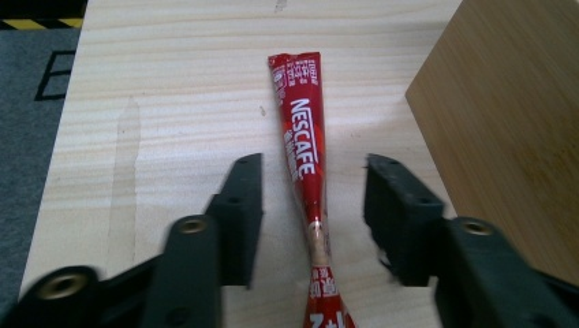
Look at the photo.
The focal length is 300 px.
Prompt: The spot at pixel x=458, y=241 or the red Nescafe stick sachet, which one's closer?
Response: the spot at pixel x=458, y=241

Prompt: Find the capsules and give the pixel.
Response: capsules not visible

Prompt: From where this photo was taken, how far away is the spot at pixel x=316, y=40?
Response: 16.5 centimeters

